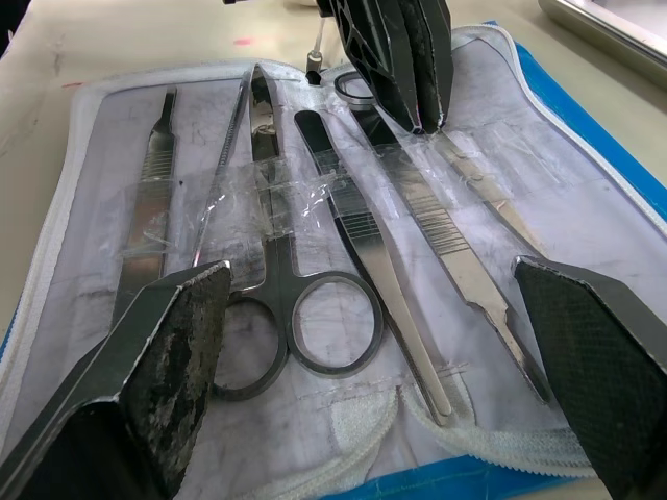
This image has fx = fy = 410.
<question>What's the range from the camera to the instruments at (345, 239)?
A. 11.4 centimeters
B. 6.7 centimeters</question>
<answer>A</answer>
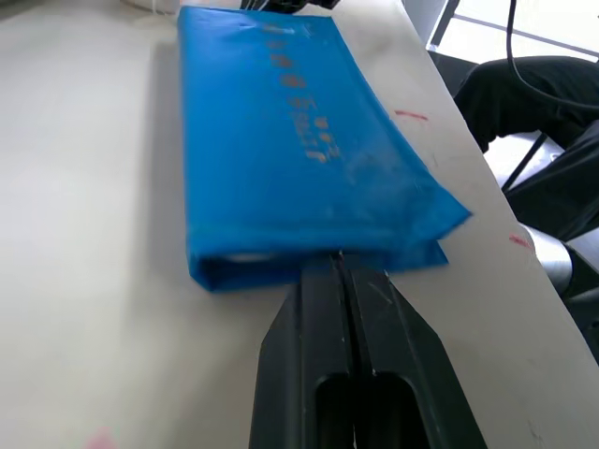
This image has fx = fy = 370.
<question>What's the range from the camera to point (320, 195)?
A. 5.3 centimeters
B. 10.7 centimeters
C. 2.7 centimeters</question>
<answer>B</answer>
